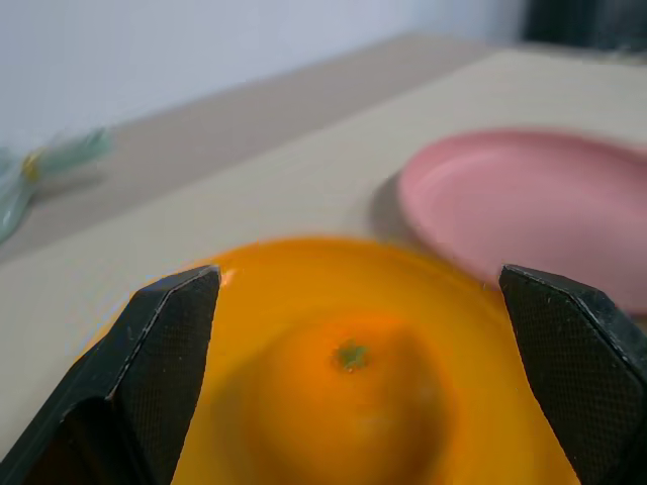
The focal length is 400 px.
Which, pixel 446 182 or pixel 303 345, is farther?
pixel 446 182

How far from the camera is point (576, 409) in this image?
70 mm

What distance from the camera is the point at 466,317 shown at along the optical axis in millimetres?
181

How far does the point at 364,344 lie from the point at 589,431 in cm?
6.9

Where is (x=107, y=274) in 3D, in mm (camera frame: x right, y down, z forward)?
(-134, 19, 243)

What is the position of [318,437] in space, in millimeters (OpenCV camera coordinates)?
(-2, 51, 105)

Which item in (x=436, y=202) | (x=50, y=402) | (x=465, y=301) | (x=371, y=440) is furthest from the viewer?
(x=436, y=202)

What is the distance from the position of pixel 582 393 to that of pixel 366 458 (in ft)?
0.189

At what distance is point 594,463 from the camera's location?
0.216ft

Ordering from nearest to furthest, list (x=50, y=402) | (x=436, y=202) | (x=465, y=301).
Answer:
(x=50, y=402) < (x=465, y=301) < (x=436, y=202)

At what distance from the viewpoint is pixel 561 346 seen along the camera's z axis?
7.4 cm

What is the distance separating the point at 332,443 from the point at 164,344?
0.192ft

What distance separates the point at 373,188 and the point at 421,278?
0.118 meters

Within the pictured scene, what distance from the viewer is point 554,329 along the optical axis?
0.076 m

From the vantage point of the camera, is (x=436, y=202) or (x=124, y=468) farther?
(x=436, y=202)

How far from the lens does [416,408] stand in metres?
0.114

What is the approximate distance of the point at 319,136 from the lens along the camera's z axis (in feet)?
1.258

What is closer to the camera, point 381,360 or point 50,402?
point 50,402

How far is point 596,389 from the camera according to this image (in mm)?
64

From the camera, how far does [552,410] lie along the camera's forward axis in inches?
3.09

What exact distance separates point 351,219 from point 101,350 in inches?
8.47

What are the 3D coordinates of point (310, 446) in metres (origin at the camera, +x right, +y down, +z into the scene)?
(-0.004, 0.053, 0.104)

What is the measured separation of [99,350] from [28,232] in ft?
0.950
